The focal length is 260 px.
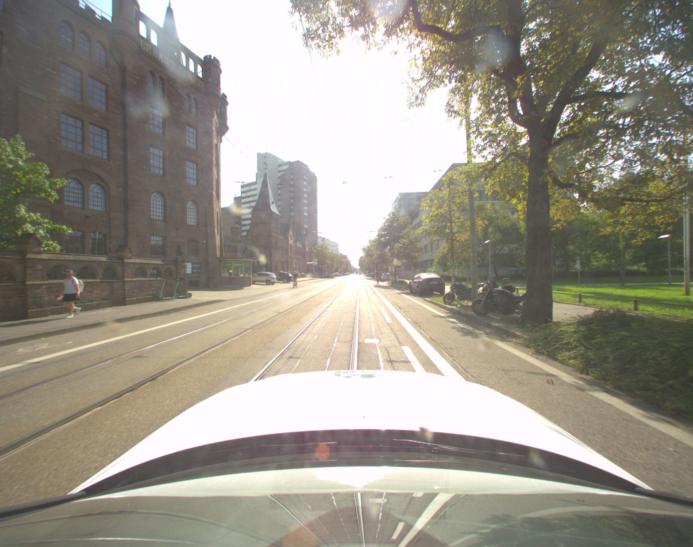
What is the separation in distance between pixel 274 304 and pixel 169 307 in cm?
464

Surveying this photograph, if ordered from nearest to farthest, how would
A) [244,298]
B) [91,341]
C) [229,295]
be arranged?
[91,341] → [244,298] → [229,295]

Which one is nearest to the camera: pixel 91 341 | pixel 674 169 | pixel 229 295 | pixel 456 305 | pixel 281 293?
pixel 674 169

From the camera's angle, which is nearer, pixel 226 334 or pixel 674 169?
pixel 674 169

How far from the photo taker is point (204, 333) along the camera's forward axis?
22.1 feet

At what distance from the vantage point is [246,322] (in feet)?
27.2

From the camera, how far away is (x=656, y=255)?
30847 mm

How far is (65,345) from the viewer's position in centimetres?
587

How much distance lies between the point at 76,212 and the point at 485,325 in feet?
84.7

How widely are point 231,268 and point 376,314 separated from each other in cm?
2312

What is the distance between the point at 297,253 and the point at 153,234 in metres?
41.3

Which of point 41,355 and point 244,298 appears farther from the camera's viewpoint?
point 244,298

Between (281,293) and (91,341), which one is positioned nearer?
(91,341)

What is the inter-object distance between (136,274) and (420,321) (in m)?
14.0

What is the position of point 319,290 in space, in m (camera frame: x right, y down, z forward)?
(-2.91, 1.65, 23.55)

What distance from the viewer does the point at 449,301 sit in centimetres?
1256

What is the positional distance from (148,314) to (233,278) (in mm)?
18365

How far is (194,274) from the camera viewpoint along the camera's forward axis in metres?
25.0

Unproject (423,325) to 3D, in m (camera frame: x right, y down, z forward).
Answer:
(2.09, 1.53, 7.53)

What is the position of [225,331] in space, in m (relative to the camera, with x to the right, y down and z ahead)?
(-3.31, 1.55, 6.82)

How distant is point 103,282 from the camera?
36.9 feet

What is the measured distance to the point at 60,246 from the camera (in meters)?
10.9

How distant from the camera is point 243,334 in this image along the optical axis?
21.4 feet
